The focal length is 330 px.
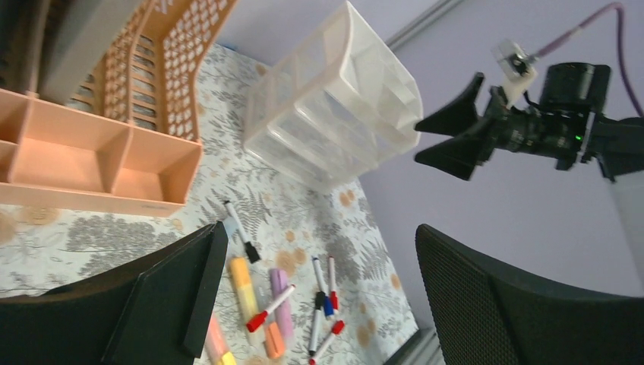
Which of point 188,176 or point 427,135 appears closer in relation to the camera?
point 188,176

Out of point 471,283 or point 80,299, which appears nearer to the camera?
point 80,299

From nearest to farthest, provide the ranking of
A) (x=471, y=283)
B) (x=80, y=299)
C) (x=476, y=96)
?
(x=80, y=299) → (x=471, y=283) → (x=476, y=96)

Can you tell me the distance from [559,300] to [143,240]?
42.1cm

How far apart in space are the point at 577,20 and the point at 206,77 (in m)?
0.771

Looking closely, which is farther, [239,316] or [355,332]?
[355,332]

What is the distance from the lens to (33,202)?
0.314 metres

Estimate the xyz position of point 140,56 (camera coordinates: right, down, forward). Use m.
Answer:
(-0.281, -0.198, 0.495)

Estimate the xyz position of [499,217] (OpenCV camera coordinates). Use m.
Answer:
(0.417, 0.075, 0.769)

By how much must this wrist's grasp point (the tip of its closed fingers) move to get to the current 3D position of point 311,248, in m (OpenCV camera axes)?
(-0.020, 0.099, 0.469)

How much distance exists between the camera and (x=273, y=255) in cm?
53.6

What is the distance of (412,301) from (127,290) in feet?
2.932

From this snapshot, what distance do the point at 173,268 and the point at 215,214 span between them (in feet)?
1.332

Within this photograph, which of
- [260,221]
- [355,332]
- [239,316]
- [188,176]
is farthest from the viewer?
[355,332]

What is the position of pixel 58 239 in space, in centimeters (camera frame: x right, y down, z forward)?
(-26.7, 5.4, 32.4)

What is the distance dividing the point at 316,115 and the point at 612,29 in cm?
62.8

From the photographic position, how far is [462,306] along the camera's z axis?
0.097 meters

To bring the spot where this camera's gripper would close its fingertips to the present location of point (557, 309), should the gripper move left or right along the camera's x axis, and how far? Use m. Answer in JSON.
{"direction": "right", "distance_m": 0.044}

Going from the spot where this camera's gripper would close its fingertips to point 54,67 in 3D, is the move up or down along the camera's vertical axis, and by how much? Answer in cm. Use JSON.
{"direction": "up", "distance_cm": 12.2}

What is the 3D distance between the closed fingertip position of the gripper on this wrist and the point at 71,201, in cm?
31.2

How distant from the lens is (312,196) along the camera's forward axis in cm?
69.4

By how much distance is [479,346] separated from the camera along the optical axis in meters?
0.087

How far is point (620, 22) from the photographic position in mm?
637

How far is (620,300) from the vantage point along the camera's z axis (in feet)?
0.151

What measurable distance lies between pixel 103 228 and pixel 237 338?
0.695ft

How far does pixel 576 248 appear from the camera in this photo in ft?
2.256

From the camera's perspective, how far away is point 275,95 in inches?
22.98
